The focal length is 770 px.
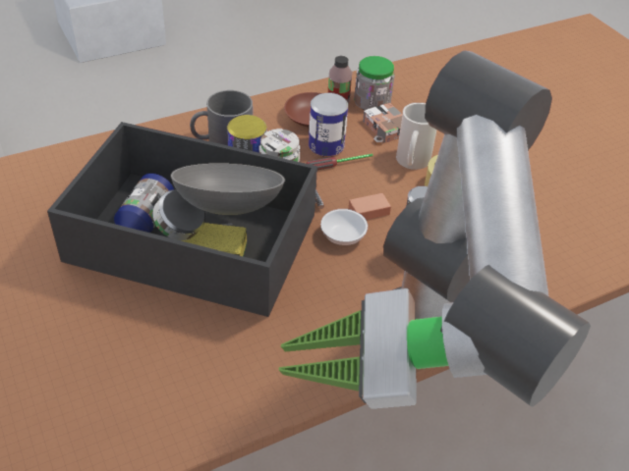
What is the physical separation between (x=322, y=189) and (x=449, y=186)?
1.641 feet

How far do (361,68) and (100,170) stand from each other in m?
0.599

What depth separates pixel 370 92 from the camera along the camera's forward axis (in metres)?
1.645

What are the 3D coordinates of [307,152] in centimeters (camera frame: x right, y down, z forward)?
(-1.5, -17.1, 157.1)

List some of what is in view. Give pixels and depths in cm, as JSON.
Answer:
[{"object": "bottle", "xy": [340, 78], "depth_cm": 164.2}, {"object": "jar", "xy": [373, 82], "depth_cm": 162.6}, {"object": "box", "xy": [384, 122], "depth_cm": 161.1}, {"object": "mug", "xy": [415, 138], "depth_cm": 146.7}]

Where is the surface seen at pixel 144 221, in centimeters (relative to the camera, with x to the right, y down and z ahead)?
(-29.3, -2.5, 132.4)

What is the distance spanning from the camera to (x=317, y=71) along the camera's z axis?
2.919m

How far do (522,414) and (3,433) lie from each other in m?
1.238

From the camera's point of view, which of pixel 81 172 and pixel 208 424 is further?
pixel 81 172

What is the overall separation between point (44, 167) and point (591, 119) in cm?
117.0

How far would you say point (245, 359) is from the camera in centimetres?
119.4

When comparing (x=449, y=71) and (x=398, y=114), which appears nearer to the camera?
(x=449, y=71)

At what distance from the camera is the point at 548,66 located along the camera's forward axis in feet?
6.086

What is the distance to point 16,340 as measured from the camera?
3.940 feet

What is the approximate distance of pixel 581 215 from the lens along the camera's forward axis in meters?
1.472

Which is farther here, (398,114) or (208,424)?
(398,114)

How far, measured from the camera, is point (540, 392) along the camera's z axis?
80.8cm

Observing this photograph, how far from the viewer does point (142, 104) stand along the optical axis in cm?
271.2
